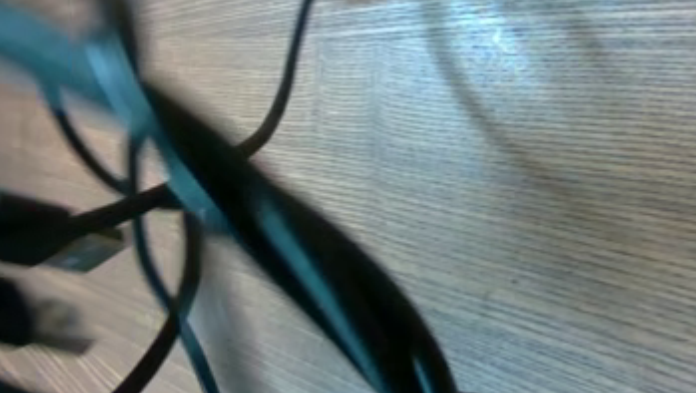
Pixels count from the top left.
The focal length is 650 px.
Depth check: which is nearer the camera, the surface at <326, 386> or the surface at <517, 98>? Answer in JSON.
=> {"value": "surface at <517, 98>"}
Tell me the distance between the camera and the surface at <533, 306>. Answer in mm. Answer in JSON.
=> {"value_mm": 215}
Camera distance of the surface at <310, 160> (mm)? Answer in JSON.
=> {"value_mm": 299}
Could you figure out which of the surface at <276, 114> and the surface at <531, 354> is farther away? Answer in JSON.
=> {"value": "surface at <276, 114>"}
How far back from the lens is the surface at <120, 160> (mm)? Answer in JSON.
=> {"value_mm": 436}
